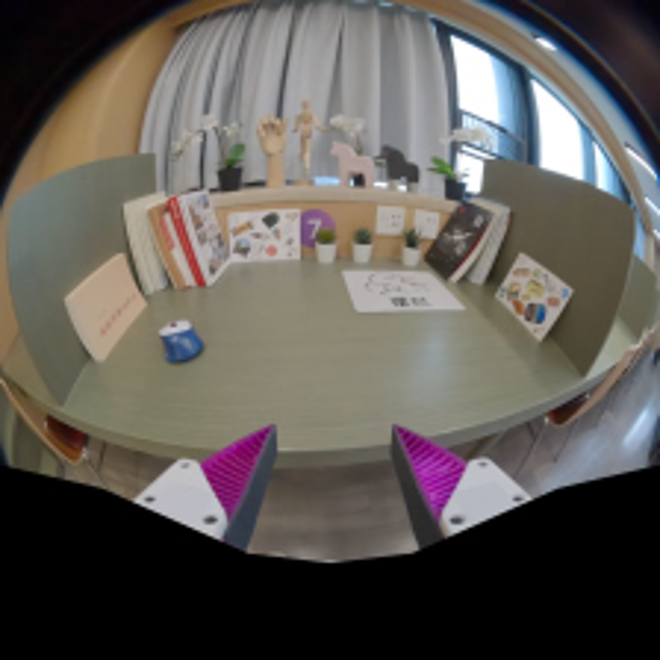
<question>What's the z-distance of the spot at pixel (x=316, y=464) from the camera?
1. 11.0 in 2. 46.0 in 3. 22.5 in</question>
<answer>1. 11.0 in</answer>
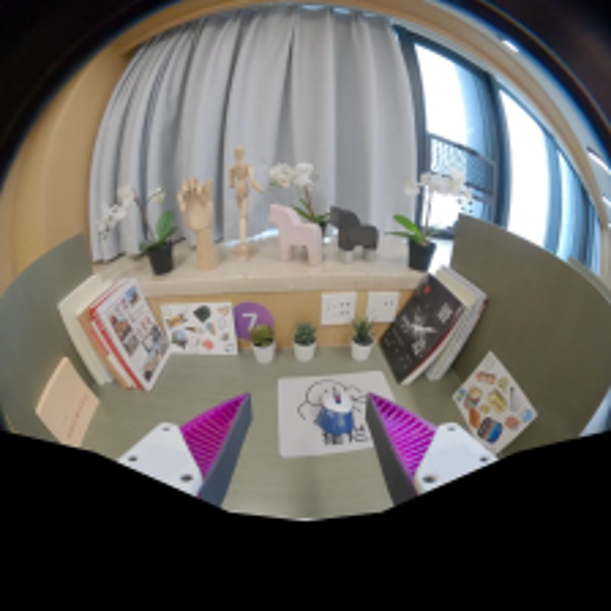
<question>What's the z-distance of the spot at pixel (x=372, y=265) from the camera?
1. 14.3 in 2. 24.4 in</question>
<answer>2. 24.4 in</answer>
